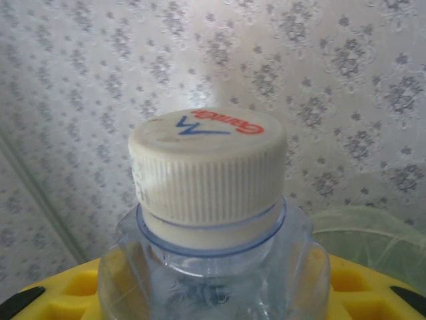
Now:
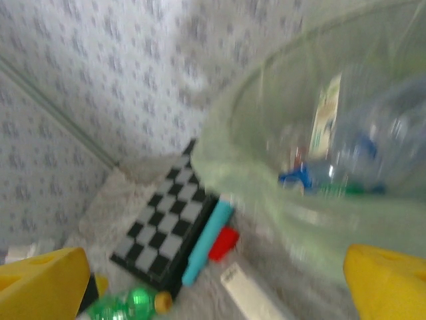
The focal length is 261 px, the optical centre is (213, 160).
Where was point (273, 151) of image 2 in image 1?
out of view
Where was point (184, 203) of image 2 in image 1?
out of view
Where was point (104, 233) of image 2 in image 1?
out of view
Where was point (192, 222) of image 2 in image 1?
out of view
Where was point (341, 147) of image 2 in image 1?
out of view
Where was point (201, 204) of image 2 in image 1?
out of view
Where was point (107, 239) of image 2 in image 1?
out of view
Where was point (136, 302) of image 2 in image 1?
out of view
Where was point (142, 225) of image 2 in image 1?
out of view
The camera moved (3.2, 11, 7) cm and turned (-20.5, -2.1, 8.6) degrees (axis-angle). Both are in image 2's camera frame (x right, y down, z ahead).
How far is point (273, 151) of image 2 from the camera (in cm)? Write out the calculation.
Same point in image 1: out of view, so can't triangulate
Depth by eye: about 29.0 cm
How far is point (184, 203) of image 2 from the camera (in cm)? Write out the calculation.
Same point in image 1: out of view, so can't triangulate
Depth by eye: about 55.7 cm
